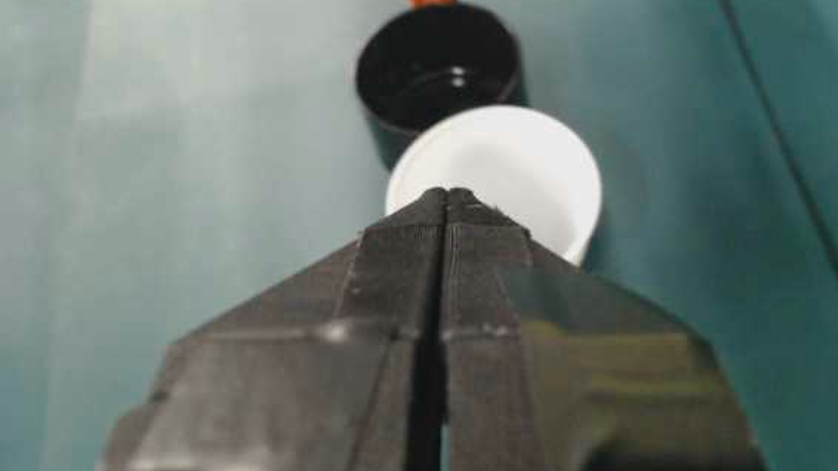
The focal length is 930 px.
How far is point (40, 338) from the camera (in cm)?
41.0
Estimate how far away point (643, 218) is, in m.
0.40
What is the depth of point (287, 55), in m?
0.48
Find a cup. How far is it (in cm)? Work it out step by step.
Pixel: (446, 59)
Endpoints: (358, 91), (499, 20)
Apparent size = √((499 − 358)² + (91 − 20)²) = 158 px
True size ≈ 6.8 cm
Distance from the camera = focal length × true size / apparent size = 930 × 6.8 / 158 = 40.0 cm
